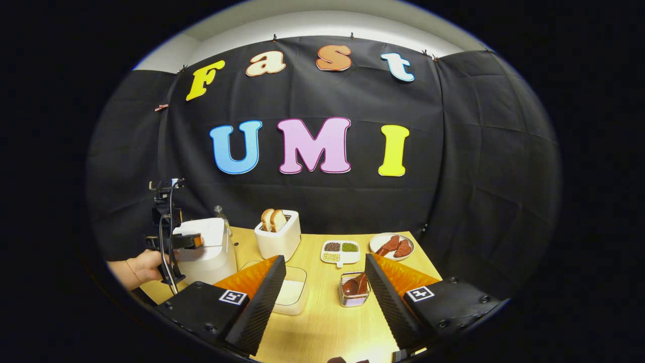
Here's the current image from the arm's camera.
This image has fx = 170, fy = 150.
(1) Checking: how far is point (x=328, y=104) from my camera right now? Roughly is fine. Write numbers in words.
Solution: Twenty-eight inches
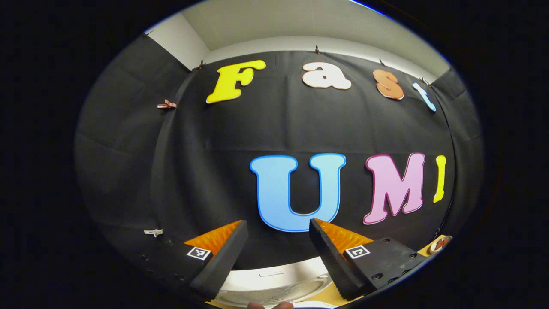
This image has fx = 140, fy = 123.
(2) Checking: how far is point (x=279, y=144) from my camera right now? Roughly is fine. Write numbers in words.
Solution: Eighteen inches
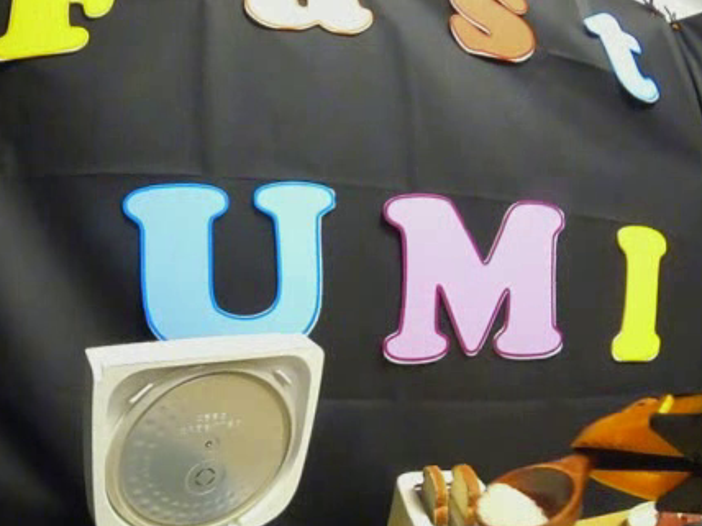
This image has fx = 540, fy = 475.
(3) Checking: how far is point (x=548, y=515) from my camera right now? Roughly is fine. Write numbers in words.
Solution: Ten inches
